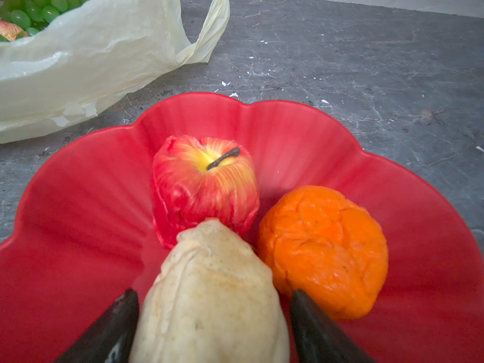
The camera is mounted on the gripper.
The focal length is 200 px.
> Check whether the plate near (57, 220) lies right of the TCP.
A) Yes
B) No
B
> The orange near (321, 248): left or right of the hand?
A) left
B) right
B
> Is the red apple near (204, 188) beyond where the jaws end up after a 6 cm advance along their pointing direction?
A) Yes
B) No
B
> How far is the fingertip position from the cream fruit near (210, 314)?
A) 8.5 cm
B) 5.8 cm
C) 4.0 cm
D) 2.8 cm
D
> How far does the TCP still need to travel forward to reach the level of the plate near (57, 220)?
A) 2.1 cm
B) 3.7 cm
B
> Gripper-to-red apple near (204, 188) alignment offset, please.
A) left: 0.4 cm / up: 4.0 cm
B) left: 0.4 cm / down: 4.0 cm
A
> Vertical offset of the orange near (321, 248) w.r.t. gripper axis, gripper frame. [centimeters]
Up: 1.5 cm
